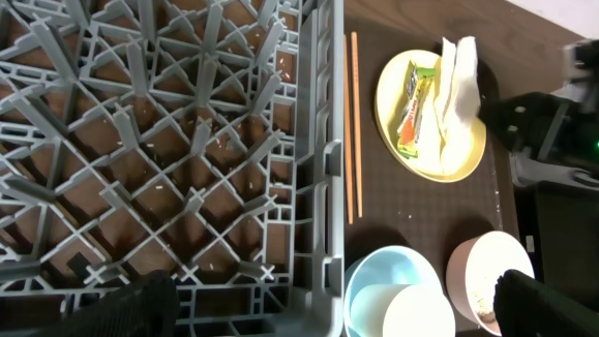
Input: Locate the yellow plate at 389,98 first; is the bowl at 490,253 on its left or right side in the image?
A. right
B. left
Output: A.
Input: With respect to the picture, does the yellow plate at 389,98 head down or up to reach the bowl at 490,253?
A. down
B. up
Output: A.
